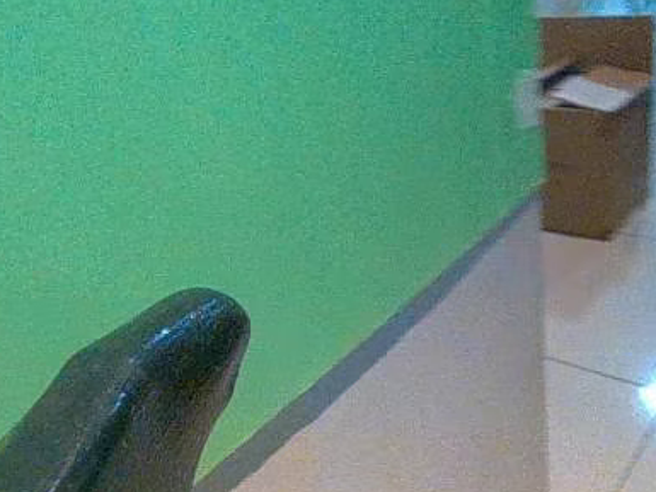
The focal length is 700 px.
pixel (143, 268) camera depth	30 cm
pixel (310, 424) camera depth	41 cm
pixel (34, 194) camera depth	27 cm
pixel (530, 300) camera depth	59 cm
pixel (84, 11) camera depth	27 cm
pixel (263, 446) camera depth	38 cm
